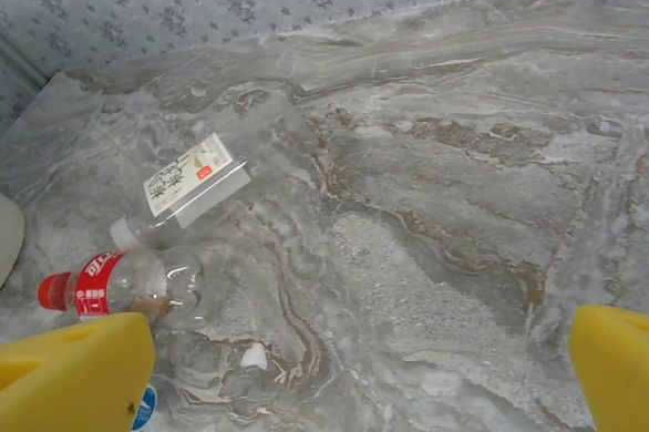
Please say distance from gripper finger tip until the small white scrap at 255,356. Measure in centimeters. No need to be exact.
25 cm
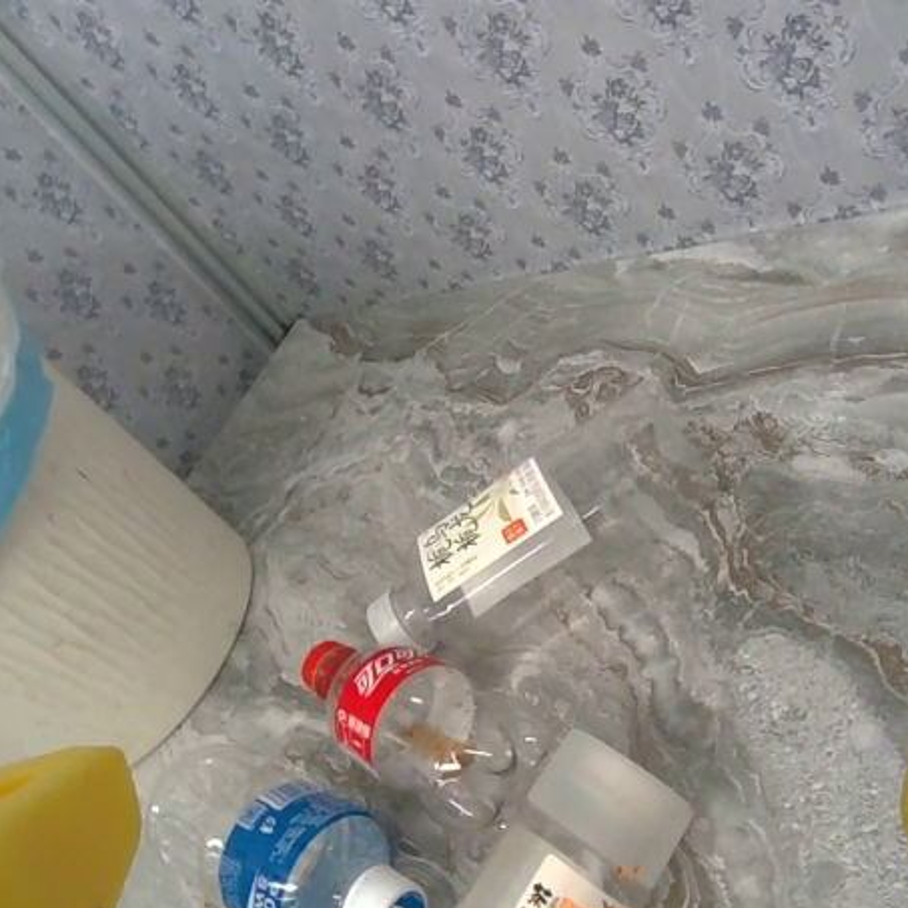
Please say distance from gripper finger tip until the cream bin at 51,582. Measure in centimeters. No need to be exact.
43 cm
